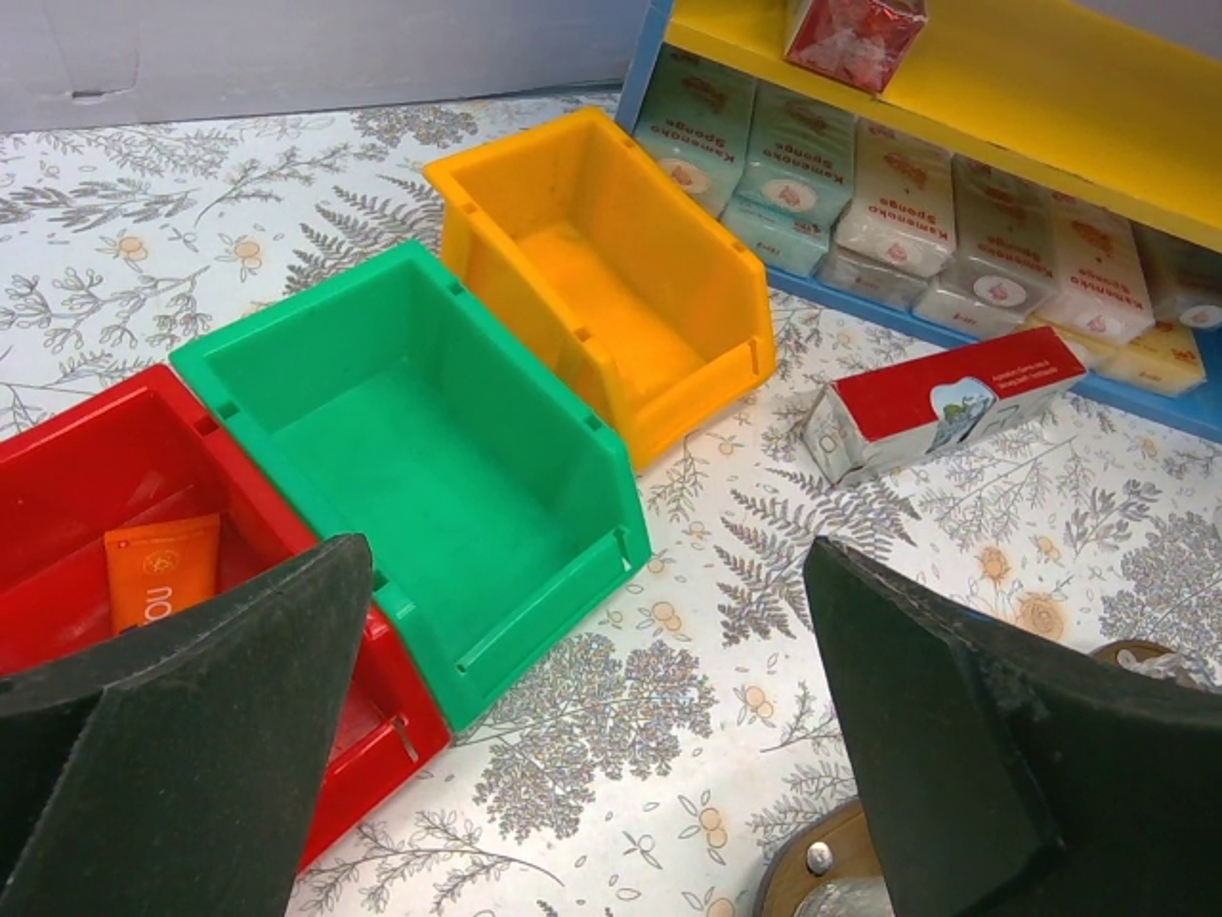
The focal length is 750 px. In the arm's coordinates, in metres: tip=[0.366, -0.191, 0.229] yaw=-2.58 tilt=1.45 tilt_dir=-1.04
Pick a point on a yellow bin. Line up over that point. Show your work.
Yellow bin: at (625, 287)
Going straight down, the gripper lands at: (467, 757)
Offset right in the image ≈ 0.068 m
Offset up in the image ≈ 0.277 m
Image right, in the arm's axes = (cos(yaw), sin(yaw)) = (cos(-2.58), sin(-2.58)) = (-0.846, -0.533)
Image up, in the arm's axes = (-sin(yaw), cos(yaw)) = (0.533, -0.846)
Move = offset right × image right + offset up × image up = 0.068 × (-0.846, -0.533) + 0.277 × (0.533, -0.846) = (0.090, -0.271) m
Target = tip + move = (0.366, -0.191) + (0.090, -0.271) = (0.456, -0.462) m
Length of the move = √(0.090² + (-0.271)²) = 0.286 m
Lined up to begin with (within 0.02 m)? 0.286 ≥ 0.02, so no
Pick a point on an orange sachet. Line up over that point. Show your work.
Orange sachet: at (159, 564)
Going straight down, the gripper lands at: (467, 757)
Offset right in the image ≈ -0.137 m
Offset up in the image ≈ 0.065 m
Image right, in the arm's axes = (cos(yaw), sin(yaw)) = (cos(-2.58), sin(-2.58)) = (-0.846, -0.533)
Image up, in the arm's axes = (-sin(yaw), cos(yaw)) = (0.533, -0.846)
Move = offset right × image right + offset up × image up = -0.137 × (-0.846, -0.533) + 0.065 × (0.533, -0.846) = (0.151, 0.018) m
Target = tip + move = (0.366, -0.191) + (0.151, 0.018) = (0.517, -0.173) m
Length of the move = √(0.151² + 0.018²) = 0.152 m
Lined up to begin with (within 0.02 m)? 0.152 ≥ 0.02, so no
